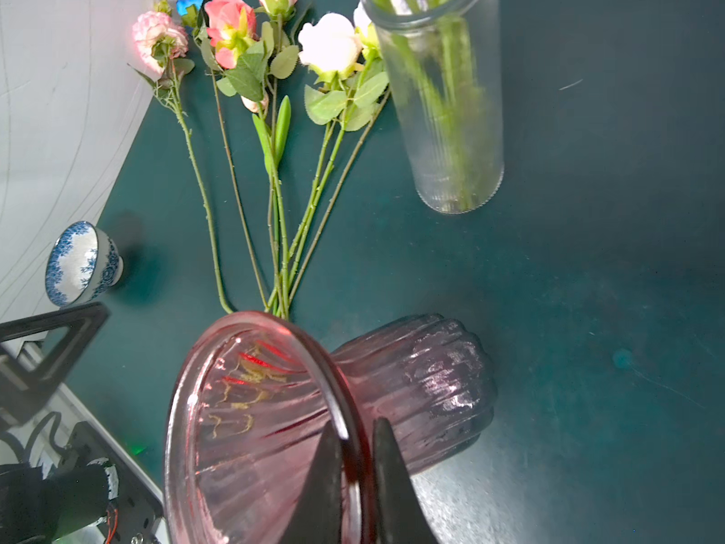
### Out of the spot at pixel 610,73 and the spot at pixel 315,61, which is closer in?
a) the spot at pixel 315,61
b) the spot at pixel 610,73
b)

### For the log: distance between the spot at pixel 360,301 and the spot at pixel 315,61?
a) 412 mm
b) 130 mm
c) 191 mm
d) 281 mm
d)

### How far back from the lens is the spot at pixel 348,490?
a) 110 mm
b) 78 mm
b)

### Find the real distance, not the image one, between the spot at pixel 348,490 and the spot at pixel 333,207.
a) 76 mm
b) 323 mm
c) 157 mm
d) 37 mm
b)

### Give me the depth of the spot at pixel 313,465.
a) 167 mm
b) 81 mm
b)

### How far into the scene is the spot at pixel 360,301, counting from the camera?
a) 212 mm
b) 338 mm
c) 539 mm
b)

